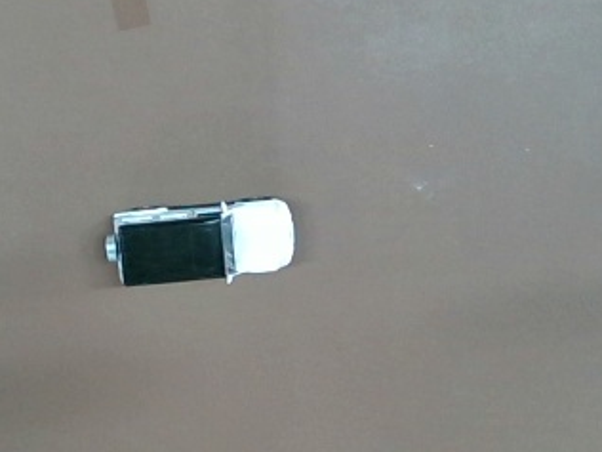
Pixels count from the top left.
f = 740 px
deeper object, the spot at (593,317) vs the spot at (0,31): The spot at (593,317).
depth reading for the jeep at (200,245): 19.5 inches.
measured depth of the spot at (461,449): 23.6 inches.
